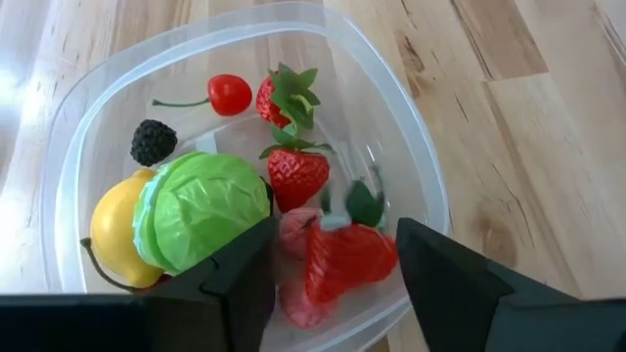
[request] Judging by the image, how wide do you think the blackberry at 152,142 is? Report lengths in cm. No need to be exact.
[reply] Something like 2 centimeters.
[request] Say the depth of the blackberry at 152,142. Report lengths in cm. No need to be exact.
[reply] 18 centimeters or so.
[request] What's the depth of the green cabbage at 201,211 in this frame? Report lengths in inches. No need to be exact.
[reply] It's roughly 5 inches from the lens.
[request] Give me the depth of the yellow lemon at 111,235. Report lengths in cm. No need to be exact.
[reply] Roughly 14 centimeters from the viewpoint.
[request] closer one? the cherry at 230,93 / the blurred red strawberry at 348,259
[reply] The blurred red strawberry is closer to the camera.
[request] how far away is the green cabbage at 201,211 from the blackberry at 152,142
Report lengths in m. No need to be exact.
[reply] It's about 0.09 meters.
